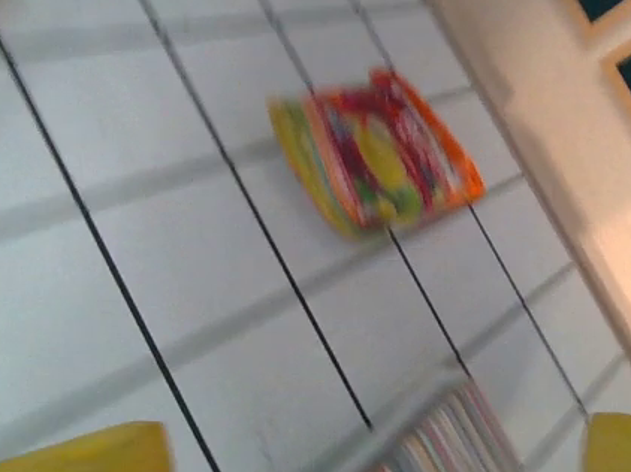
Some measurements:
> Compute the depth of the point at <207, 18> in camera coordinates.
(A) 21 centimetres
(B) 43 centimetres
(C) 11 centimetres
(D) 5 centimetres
(B) 43 centimetres
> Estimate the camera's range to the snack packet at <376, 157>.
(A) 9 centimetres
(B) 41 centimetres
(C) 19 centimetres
(B) 41 centimetres
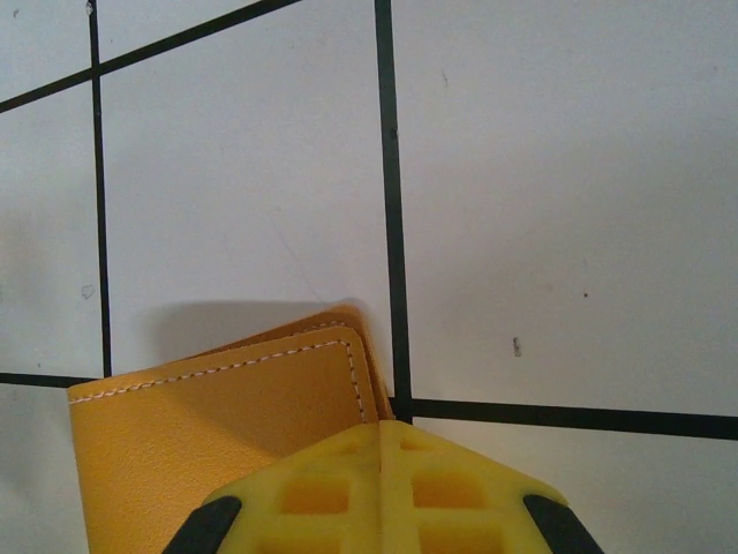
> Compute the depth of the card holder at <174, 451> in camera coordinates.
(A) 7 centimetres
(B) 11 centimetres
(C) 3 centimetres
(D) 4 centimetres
(B) 11 centimetres
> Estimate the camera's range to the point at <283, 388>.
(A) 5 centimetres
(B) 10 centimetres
(B) 10 centimetres
